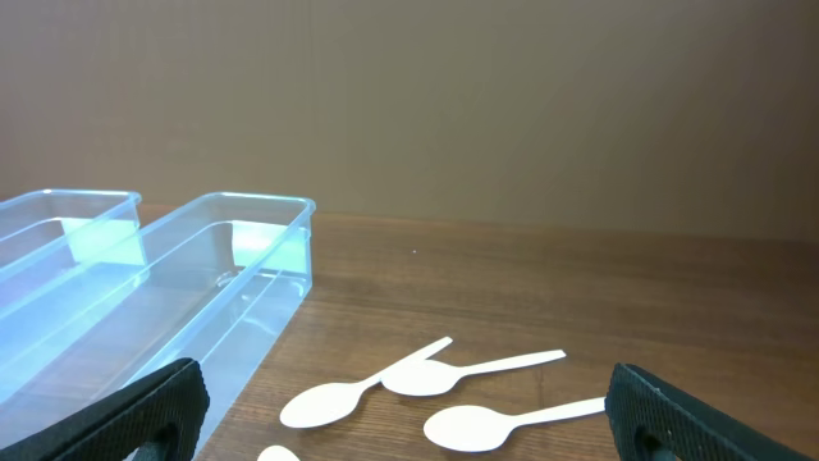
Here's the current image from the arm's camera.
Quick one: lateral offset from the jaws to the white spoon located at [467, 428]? right by 4.3 centimeters
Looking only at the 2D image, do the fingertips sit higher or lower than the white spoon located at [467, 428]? higher
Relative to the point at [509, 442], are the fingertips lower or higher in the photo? higher
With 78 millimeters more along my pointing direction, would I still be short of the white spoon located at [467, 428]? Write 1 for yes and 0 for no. 1
